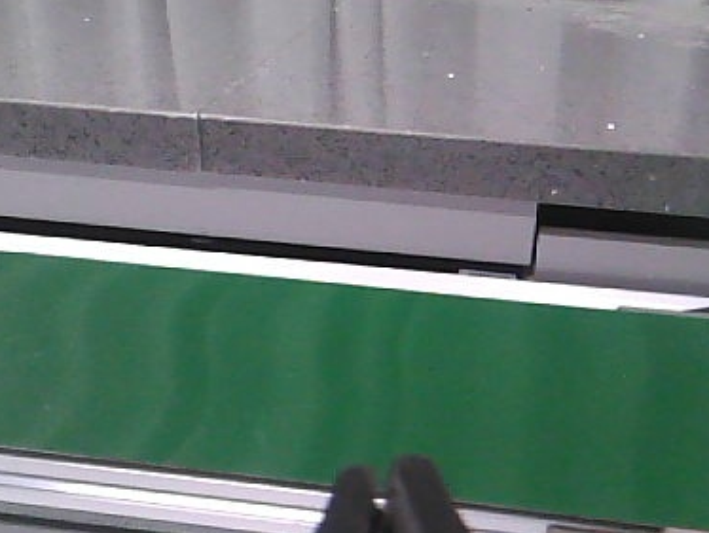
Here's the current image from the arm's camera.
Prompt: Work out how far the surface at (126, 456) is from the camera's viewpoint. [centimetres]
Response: About 32.0 cm

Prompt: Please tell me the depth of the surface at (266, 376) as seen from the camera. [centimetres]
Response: About 36.9 cm

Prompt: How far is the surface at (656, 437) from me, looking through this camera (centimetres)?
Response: About 33.7 cm

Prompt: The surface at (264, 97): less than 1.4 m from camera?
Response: Yes

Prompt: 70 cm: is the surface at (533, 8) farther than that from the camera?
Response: Yes

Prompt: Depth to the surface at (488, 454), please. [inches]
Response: About 12.8 in

